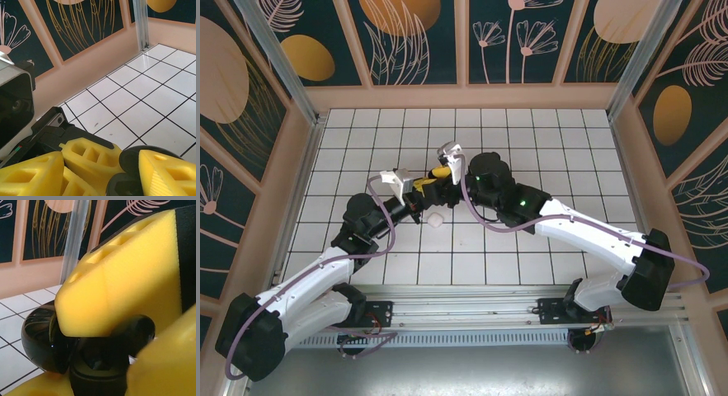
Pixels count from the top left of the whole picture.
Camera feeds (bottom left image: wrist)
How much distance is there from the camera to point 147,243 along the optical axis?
0.092 m

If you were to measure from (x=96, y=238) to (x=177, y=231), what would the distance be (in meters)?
0.789

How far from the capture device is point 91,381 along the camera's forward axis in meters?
0.077

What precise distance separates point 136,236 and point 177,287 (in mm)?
32

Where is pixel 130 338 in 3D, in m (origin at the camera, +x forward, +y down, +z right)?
(0.084, 0.015, 0.012)

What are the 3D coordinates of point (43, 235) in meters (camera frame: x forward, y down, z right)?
(0.772, -0.212, -0.187)

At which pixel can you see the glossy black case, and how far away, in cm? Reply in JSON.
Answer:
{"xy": [51, 341], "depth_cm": 7.8}

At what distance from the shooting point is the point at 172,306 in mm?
106

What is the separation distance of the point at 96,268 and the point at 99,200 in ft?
2.660

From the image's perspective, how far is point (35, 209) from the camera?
2.301ft

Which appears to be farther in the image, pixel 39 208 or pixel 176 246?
pixel 39 208

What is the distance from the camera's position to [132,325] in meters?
0.087

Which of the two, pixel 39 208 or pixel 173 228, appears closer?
pixel 173 228

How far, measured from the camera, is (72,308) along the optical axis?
0.264 feet

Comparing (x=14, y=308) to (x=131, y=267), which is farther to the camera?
(x=14, y=308)

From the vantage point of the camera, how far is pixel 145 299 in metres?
0.097

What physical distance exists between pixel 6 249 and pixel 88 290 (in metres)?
0.658

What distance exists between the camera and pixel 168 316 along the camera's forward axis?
0.106 m
